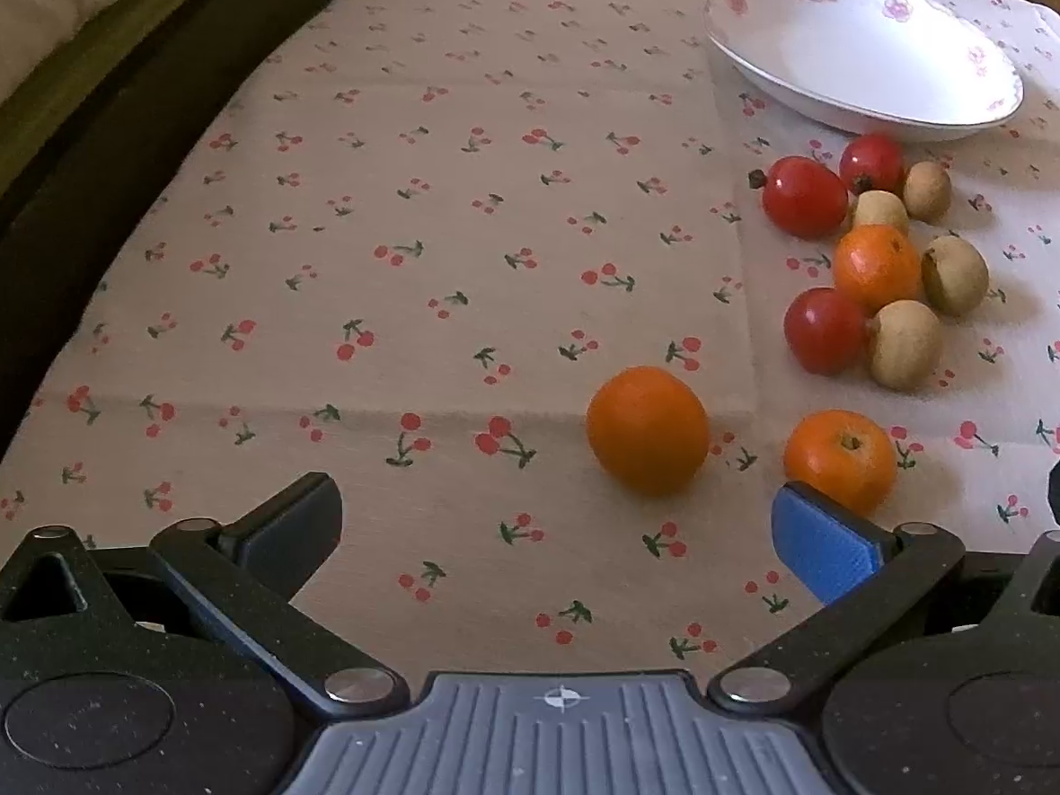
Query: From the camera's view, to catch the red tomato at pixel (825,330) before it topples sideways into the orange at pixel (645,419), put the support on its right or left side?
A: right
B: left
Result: B
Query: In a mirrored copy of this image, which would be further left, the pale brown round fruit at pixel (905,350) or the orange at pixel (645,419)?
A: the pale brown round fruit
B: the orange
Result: A
